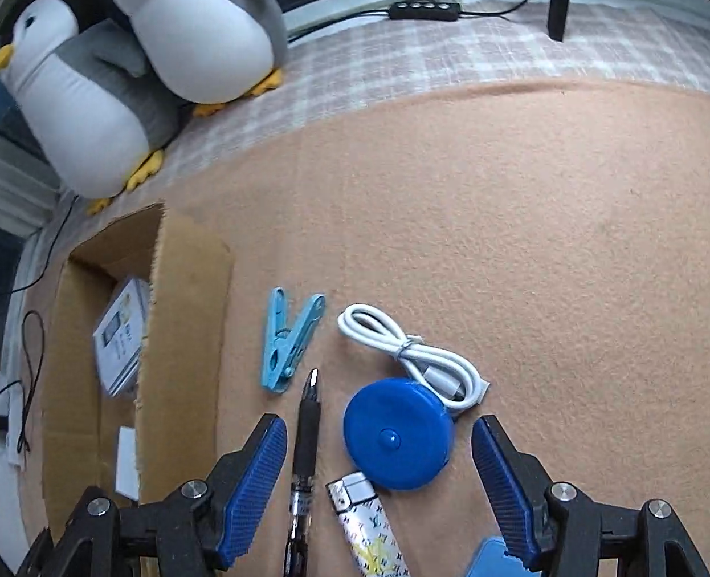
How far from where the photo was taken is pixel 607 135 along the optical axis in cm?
16.0

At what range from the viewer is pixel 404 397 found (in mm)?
135

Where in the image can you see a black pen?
[304, 475]

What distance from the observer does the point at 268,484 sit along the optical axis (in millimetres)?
92

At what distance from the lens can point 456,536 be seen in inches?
5.01

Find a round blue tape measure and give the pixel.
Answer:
(399, 441)

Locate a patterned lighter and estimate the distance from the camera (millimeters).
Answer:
(376, 549), 128 millimeters

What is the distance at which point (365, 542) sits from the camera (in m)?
0.13

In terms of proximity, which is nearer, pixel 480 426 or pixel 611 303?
pixel 480 426

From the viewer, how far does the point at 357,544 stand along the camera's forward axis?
13.2cm

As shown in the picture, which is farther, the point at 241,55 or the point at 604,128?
the point at 241,55

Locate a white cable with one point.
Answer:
[416,356]

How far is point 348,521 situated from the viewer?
138 millimetres

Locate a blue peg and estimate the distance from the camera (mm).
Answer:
(287, 341), 176 mm

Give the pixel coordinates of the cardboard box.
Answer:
(187, 333)

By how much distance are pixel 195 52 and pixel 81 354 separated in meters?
0.27

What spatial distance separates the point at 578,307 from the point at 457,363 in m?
0.07

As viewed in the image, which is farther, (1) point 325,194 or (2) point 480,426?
(1) point 325,194

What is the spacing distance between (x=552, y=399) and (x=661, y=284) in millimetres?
85

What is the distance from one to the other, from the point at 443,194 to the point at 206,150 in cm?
22.9

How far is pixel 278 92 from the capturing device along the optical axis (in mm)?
282

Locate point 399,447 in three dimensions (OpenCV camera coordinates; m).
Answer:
(0.018, 0.065, 0.134)

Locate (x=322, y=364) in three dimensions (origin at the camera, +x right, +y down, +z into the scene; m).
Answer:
(-0.017, 0.039, 0.179)
